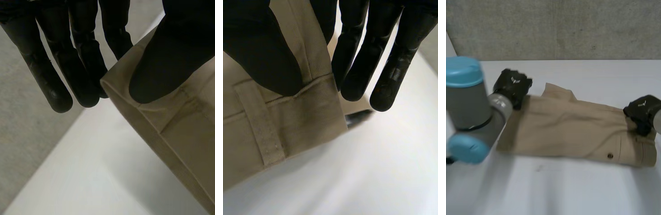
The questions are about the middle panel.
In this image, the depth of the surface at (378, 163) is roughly 13.9 inches.
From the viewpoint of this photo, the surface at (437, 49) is 22.6 inches away.
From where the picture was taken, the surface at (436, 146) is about 17.8 inches away.
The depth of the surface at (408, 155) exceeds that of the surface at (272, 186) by 5.5 inches.
